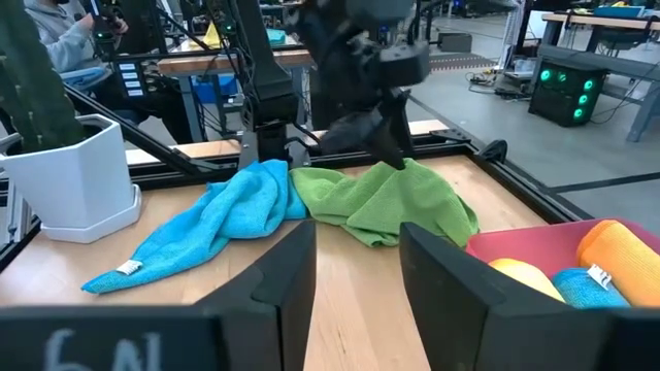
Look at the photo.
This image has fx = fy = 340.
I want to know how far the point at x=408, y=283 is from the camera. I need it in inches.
3.7 inches from the camera.
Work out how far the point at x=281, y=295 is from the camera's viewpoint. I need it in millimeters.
Its depth is about 65 millimeters.
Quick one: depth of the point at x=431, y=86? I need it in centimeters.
The depth is 410.7 centimeters.
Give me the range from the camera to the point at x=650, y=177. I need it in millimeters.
The point at x=650, y=177 sits about 2130 millimeters away.
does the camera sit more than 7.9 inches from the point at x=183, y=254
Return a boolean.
True
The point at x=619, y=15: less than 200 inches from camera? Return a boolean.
True
